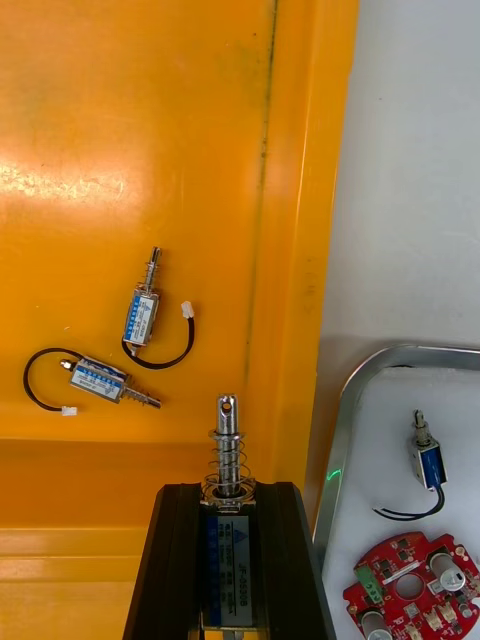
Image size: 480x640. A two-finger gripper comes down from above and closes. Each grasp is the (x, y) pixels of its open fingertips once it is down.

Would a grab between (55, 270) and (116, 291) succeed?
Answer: No

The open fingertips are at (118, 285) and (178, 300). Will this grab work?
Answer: Yes

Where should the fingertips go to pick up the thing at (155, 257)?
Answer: [[117, 292], [174, 302]]

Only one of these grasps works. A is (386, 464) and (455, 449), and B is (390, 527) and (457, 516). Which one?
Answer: A

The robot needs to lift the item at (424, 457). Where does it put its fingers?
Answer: [[395, 473], [449, 456]]

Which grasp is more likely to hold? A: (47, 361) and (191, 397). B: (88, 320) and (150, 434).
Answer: A

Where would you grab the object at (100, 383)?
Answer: [[108, 410], [133, 355]]

